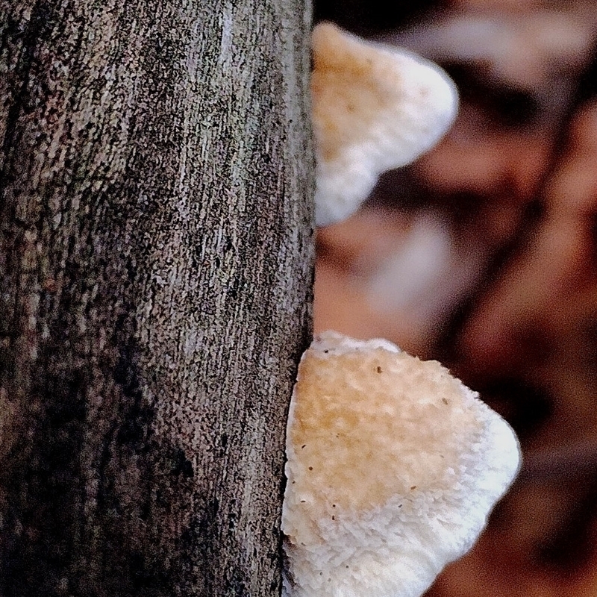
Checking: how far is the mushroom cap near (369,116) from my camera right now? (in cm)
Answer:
About 13.6 centimeters
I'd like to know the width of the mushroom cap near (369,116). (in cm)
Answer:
About 2.8 centimeters
